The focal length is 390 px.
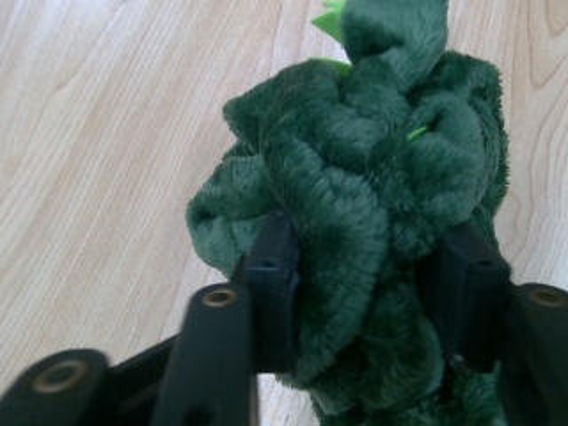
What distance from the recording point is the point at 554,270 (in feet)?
0.504

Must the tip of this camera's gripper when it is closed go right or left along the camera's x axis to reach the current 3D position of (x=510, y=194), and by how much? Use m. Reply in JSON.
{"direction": "right", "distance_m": 0.080}

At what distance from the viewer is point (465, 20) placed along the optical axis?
177 millimetres

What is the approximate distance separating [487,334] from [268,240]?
0.162 ft

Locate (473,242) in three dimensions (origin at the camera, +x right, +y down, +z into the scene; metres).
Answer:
(0.040, 0.006, 0.078)

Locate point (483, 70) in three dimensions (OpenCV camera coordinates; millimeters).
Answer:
(55, -40, 101)

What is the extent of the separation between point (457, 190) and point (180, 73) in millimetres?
159

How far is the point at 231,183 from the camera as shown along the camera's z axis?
0.125 metres

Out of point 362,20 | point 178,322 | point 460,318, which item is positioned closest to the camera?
point 460,318

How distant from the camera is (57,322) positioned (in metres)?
0.188

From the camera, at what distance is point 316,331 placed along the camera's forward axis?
0.085 metres

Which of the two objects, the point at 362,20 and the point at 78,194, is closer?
the point at 362,20

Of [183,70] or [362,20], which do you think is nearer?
[362,20]

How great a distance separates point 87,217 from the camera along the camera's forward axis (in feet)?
0.635

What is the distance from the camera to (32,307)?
0.191m

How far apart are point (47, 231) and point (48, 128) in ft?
0.171

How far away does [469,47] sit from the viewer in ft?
0.573

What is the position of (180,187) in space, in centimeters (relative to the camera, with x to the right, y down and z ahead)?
(-4.9, -1.2, 18.8)

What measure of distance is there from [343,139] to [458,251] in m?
0.036

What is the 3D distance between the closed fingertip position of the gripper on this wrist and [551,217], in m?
0.106

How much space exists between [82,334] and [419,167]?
172mm

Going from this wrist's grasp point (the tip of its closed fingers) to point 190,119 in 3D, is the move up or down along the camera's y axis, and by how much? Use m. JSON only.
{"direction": "up", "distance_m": 0.053}

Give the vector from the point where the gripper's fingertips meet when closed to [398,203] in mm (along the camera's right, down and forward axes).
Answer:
(6, -10, -27)

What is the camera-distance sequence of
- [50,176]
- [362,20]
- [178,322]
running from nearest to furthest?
[362,20], [178,322], [50,176]

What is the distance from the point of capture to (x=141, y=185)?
192 millimetres

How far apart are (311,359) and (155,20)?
19.1 centimetres
